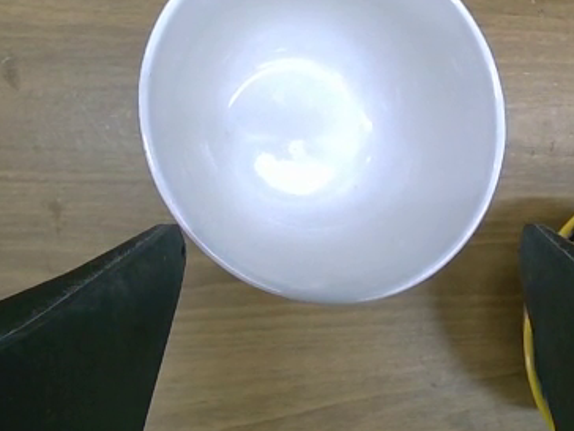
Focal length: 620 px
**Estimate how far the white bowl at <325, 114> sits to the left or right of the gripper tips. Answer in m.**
left 0.013 m

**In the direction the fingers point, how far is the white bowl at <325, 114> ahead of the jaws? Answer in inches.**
3.5 in

